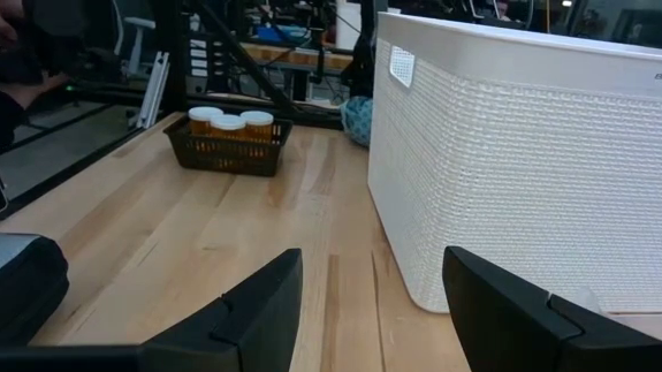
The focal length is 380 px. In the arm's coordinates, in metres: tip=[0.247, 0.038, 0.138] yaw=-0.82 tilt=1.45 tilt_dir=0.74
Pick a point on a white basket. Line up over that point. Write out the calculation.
White basket: at (543, 144)
Going straight down, the gripper lands: below the image
Error right in the image ≈ 0.104 m
Error up in the image ≈ 0.117 m
Image right, in the arm's axes = (cos(yaw), sin(yaw)) = (cos(-0.82), sin(-0.82)) = (0.682, -0.731)
Image up, in the arm's axes = (-sin(yaw), cos(yaw)) = (0.731, 0.682)
Move = error right * image right + error up * image up = 0.104 * (0.682, -0.731) + 0.117 * (0.731, 0.682) = (0.156, 0.004) m
Target = tip + move = (0.247, 0.038) + (0.156, 0.004) = (0.403, 0.042) m
Distance to move = sqrt(0.156^2 + 0.004^2) = 0.156 m
Already lined up (within 0.02 m)? 0.156 >= 0.02, so no
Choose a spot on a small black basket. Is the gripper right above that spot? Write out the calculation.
Small black basket: at (205, 153)
Going straight down, the gripper lands: below the image
Error right in the image ≈ -0.183 m
Error up in the image ≈ 0.373 m
Image right, in the arm's axes = (cos(yaw), sin(yaw)) = (cos(-0.82), sin(-0.82)) = (0.682, -0.731)
Image up, in the arm's axes = (-sin(yaw), cos(yaw)) = (0.731, 0.682)
Move = error right * image right + error up * image up = -0.183 * (0.682, -0.731) + 0.373 * (0.731, 0.682) = (0.148, 0.388) m
Target = tip + move = (0.247, 0.038) + (0.148, 0.388) = (0.395, 0.426) m
Distance to move = sqrt(0.148^2 + 0.388^2) = 0.415 m
Lined up (within 0.02 m)? 0.415 >= 0.02, so no
